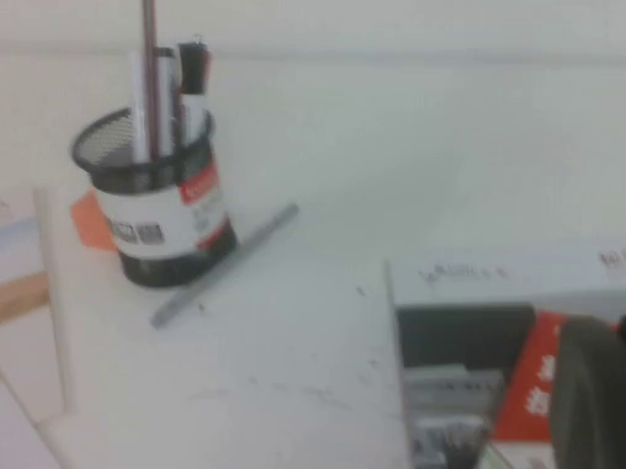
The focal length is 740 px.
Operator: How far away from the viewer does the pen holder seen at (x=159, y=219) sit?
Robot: About 48.3 cm from the camera.
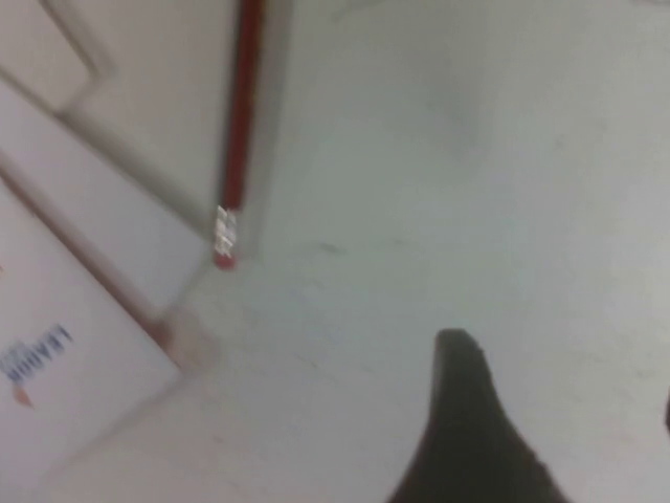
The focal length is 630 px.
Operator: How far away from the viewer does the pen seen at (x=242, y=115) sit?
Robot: About 19.0 cm from the camera.
